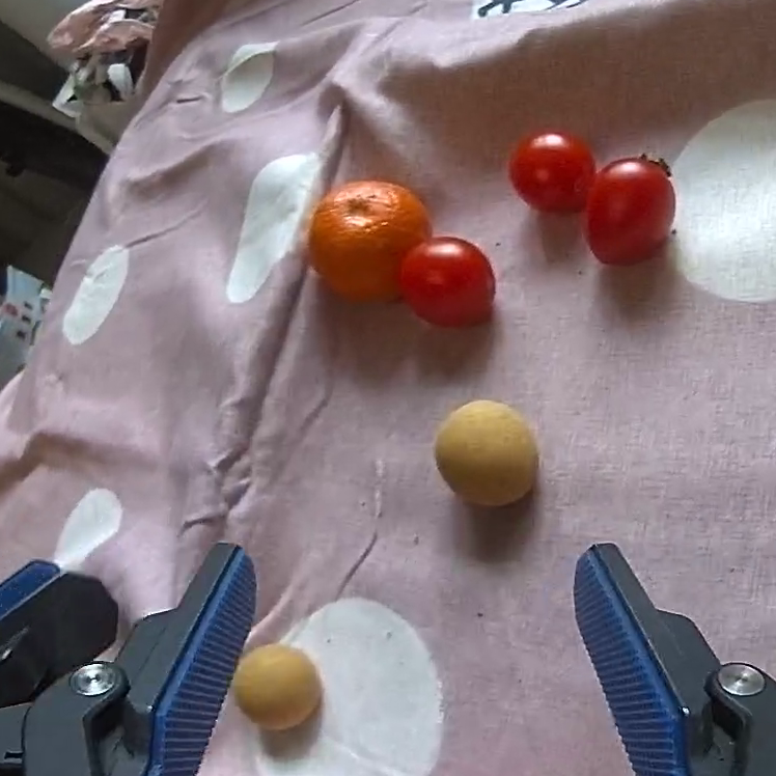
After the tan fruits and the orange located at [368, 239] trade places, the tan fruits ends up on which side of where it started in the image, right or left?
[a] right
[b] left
b
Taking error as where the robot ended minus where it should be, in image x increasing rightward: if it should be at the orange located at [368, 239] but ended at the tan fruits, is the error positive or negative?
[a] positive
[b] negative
a
